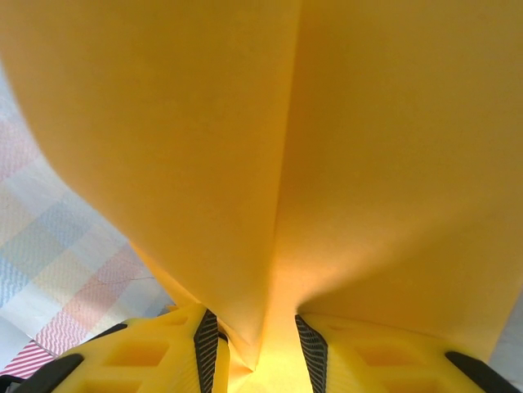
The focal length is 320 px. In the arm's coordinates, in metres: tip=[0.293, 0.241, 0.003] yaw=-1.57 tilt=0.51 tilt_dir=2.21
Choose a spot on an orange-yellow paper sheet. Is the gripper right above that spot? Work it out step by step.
Orange-yellow paper sheet: pixel (311, 155)
Where the gripper would land: (262, 319)
Offset right in the picture ≈ 0.007 m
Offset up in the picture ≈ 0.056 m
Picture right, in the arm's axes = (cos(yaw), sin(yaw)) = (cos(-1.57), sin(-1.57)) = (0.001, -1.000)
Picture up, in the arm's axes = (-sin(yaw), cos(yaw)) = (1.000, 0.001)
Move = offset right × picture right + offset up × picture up = 0.007 × (0.001, -1.000) + 0.056 × (1.000, 0.001) = (0.056, -0.007) m
Goal = tip + move = (0.293, 0.241) + (0.056, -0.007) = (0.349, 0.234) m
Distance to move = √(0.056² + (-0.007)²) = 0.056 m
Lined up (within 0.02 m)? 0.056 ≥ 0.02, so no
